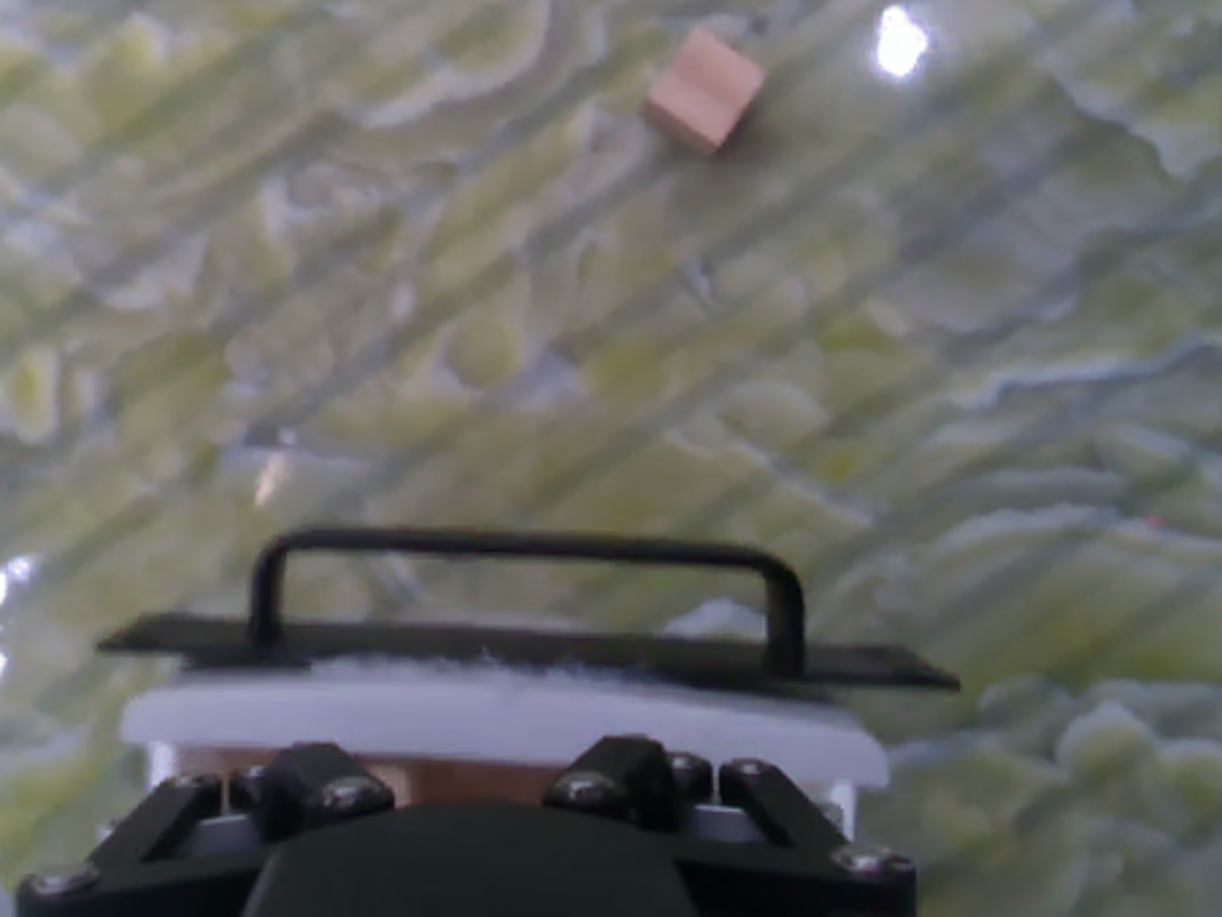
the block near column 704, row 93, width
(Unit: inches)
1.2
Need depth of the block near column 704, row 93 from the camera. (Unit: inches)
16.5
